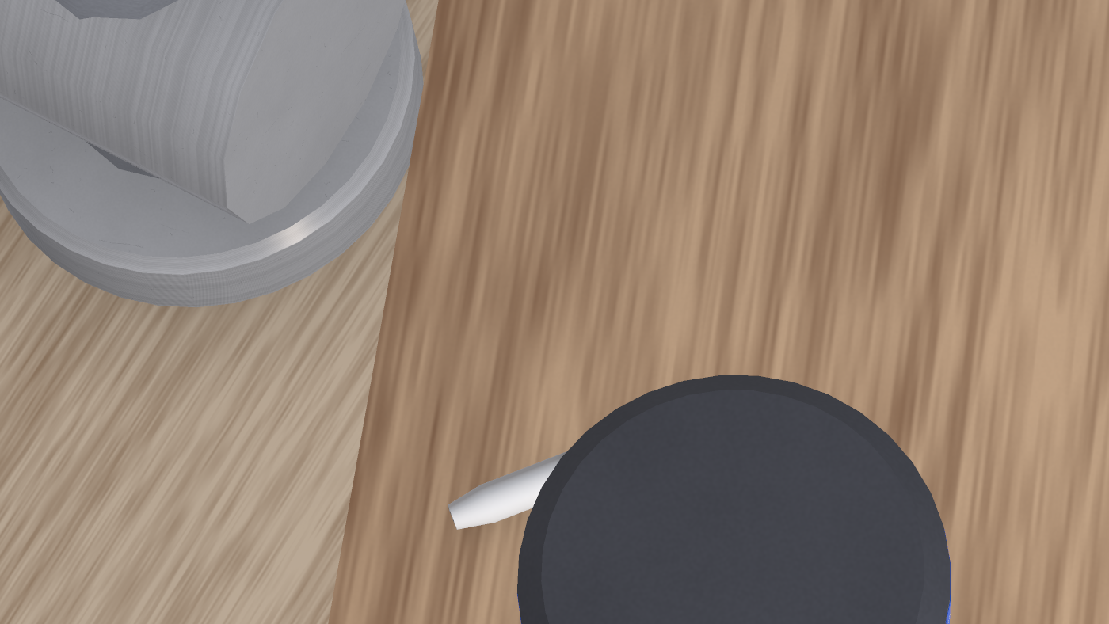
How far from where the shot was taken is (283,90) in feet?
3.961

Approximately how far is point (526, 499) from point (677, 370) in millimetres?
39

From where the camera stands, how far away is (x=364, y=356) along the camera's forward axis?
128.9 cm

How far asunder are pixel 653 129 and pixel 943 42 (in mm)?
58

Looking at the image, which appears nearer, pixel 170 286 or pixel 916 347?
pixel 916 347

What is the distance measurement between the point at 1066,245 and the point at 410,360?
125 millimetres

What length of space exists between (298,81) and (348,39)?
1.20 inches

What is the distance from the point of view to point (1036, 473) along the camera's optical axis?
751mm

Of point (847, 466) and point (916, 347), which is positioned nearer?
point (847, 466)

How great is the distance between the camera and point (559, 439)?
761 mm

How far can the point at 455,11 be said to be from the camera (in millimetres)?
796

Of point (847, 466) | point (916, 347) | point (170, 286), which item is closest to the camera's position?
point (847, 466)

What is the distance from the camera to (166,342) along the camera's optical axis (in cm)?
129.6

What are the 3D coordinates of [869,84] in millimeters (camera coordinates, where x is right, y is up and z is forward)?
(60, 43, 784)

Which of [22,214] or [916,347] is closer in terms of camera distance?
[916,347]

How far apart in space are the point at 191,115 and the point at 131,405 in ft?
0.447

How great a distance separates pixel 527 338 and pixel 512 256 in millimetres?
17

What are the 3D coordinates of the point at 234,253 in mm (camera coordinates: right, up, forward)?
(-99, 18, 1269)

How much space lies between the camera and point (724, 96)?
0.785 m

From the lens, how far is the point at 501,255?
776 mm

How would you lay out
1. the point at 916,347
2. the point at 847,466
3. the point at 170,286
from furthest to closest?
the point at 170,286 > the point at 916,347 > the point at 847,466

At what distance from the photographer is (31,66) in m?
1.208

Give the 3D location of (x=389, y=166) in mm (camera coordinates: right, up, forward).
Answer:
(-52, 46, 1288)
